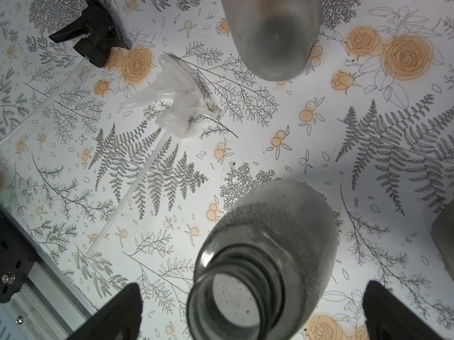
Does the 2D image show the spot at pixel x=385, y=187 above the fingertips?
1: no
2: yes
2
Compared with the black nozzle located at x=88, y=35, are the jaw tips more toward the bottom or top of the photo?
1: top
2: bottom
2
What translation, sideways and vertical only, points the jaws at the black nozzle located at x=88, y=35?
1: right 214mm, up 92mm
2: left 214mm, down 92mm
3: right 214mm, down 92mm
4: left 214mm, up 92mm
4
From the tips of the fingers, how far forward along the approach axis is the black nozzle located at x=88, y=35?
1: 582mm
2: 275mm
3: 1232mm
2
